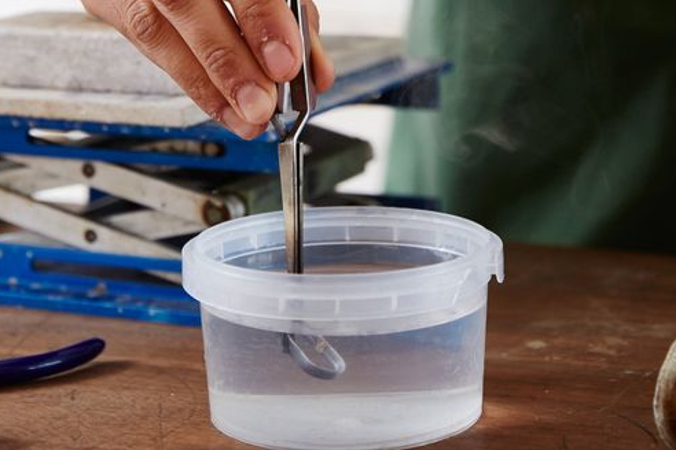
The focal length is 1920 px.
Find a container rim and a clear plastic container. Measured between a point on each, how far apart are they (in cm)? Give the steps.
Container rim: at (342, 286), depth ≈ 63.5 cm
Clear plastic container: at (345, 328), depth ≈ 64.1 cm
Gap across the image ≈ 1.5 cm
Depth gap = 64.1 - 63.5 = 0.6 cm
Straight-line distance = sqrt(gap across the image^2 + depth gap^2) = sqrt(1.5^2 + 0.6^2) = 1.6 cm
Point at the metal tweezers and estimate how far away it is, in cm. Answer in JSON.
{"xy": [291, 135], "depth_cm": 67.7}
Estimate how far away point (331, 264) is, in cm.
72.9
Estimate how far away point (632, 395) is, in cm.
69.3
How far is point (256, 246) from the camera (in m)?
0.71
